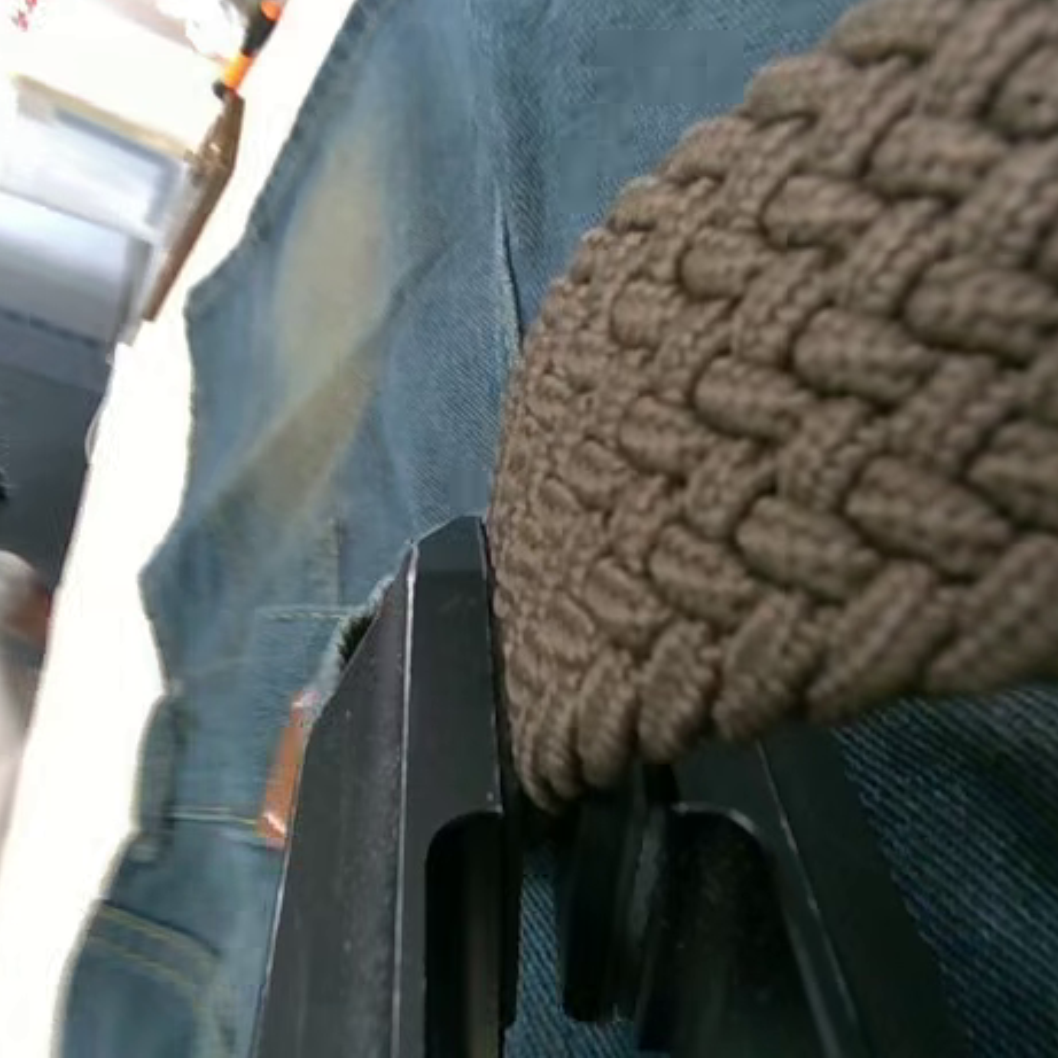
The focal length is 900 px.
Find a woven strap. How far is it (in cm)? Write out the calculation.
Location: (948, 198)
Edges: (856, 10), (856, 712)
Span in pixels = 712 - 10 = 702 px
Actual span ≈ 4.5 cm
Depth = focal length * actual span / span in pixels = 900 * 4.5 / 702 = 5.8 cm
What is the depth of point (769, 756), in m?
0.062
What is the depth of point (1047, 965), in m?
0.075
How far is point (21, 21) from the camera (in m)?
0.655
